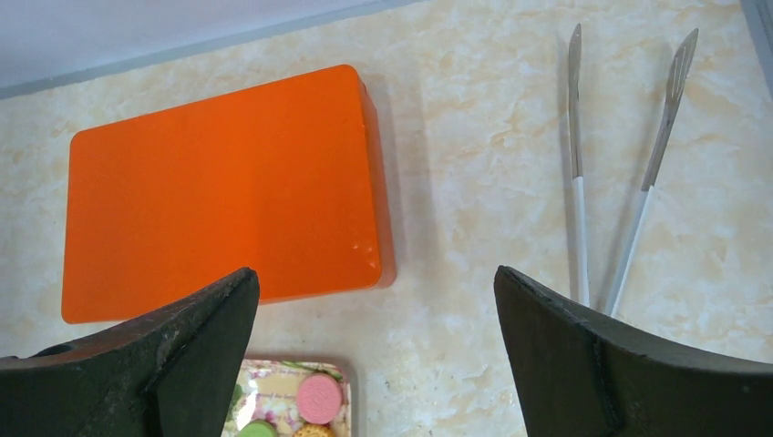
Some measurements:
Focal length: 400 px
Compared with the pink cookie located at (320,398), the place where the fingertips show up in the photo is higher.
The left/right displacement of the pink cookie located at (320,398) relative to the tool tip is 5.8 centimeters left.
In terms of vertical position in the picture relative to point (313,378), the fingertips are further up.
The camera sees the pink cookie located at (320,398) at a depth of 36.9 centimeters.
